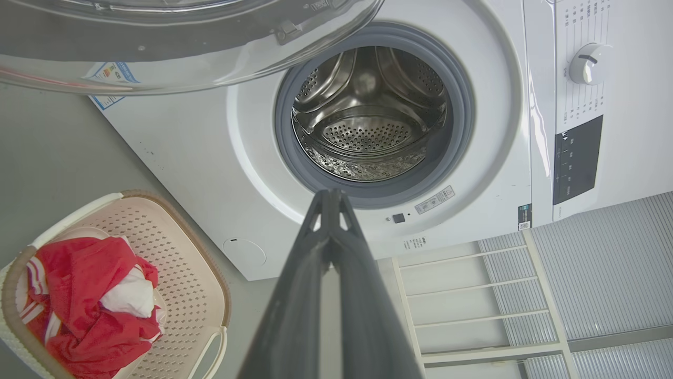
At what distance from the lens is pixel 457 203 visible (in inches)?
20.52

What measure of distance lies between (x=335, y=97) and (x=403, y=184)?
15.93 inches

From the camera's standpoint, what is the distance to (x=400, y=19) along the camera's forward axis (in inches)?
14.48

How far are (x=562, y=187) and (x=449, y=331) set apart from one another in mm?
1514

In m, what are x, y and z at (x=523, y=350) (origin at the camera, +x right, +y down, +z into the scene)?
(1.070, 0.950, 1.401)

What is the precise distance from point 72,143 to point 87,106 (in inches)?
3.40

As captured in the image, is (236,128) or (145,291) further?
(236,128)

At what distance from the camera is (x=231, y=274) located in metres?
0.71

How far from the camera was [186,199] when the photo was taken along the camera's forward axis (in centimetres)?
57.6

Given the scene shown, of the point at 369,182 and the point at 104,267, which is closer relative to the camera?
the point at 104,267

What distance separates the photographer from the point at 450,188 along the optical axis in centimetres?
50.7

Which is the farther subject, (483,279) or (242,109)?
(483,279)

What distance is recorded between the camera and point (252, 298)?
0.76m

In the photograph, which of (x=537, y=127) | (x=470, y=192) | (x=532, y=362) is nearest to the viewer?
(x=537, y=127)

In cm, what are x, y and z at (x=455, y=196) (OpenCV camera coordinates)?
(24.0, 2.9, 51.5)

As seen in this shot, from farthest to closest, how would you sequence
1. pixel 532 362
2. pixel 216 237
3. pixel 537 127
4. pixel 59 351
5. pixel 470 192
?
pixel 532 362
pixel 216 237
pixel 470 192
pixel 537 127
pixel 59 351

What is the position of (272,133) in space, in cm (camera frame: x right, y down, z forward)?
(-11.6, -9.1, 48.2)

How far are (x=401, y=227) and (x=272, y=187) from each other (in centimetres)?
29.3

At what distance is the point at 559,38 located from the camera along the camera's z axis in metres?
0.34

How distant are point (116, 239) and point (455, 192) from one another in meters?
0.61

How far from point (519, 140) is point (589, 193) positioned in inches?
8.34

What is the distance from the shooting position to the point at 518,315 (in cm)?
148.5

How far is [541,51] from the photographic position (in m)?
0.35
